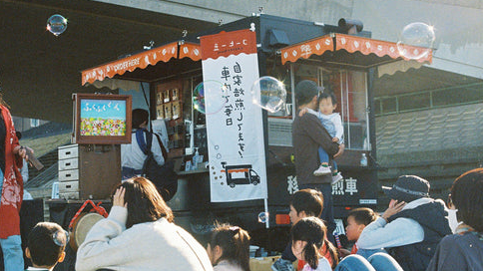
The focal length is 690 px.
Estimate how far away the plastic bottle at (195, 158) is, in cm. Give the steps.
Edge pixels: (197, 148), (194, 169)
True size ≈ 28.6 cm
Apparent size = √((197 − 194)² + (169 − 148)²) = 21 px
Depth = focal length × true size / apparent size = 690 × 28.6 / 21 = 939.7 cm
